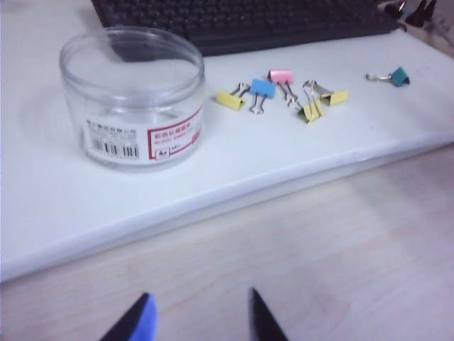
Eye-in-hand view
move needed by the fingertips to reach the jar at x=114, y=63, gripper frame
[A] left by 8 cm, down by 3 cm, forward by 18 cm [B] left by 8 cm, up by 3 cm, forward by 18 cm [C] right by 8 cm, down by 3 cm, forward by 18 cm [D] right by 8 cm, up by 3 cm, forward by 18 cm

B

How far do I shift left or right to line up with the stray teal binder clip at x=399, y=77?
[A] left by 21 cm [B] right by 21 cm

B

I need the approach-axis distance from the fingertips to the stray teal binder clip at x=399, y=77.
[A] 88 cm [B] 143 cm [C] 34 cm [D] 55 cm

C

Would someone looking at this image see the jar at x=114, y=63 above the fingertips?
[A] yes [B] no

A

